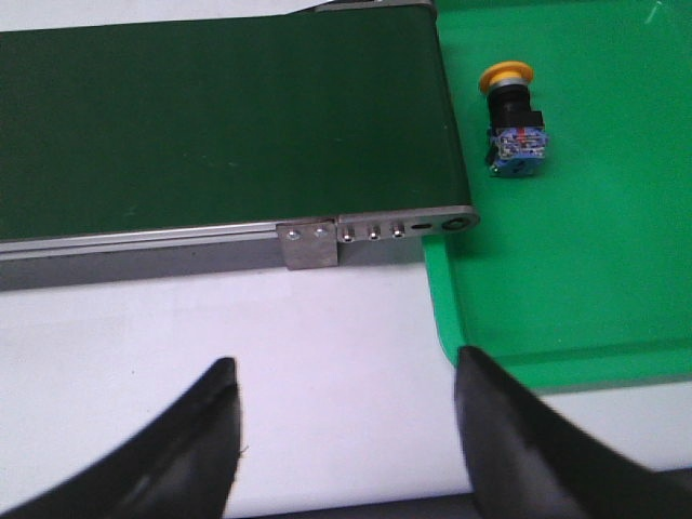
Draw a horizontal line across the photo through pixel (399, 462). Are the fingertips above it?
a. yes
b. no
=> a
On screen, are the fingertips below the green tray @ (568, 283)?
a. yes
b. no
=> a
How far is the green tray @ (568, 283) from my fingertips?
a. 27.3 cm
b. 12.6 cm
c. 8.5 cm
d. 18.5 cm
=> a
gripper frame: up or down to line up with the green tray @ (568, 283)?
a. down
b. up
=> a
